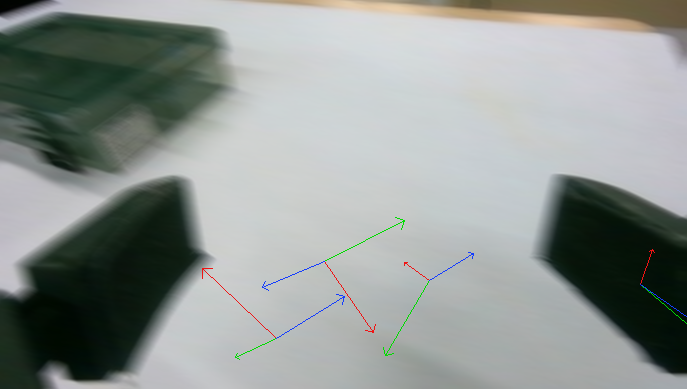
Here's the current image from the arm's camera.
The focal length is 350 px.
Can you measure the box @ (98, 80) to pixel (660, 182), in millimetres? 338 millimetres
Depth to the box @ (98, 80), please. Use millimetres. 234 millimetres
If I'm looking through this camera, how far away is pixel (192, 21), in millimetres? 440 millimetres
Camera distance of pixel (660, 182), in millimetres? 178 millimetres
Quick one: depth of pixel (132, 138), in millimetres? 232 millimetres
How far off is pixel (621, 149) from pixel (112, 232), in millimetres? 244 millimetres
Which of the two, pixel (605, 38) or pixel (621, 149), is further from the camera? pixel (605, 38)
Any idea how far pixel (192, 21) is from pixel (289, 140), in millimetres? 310 millimetres
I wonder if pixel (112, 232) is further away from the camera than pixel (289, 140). no
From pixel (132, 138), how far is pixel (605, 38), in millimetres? 388 millimetres
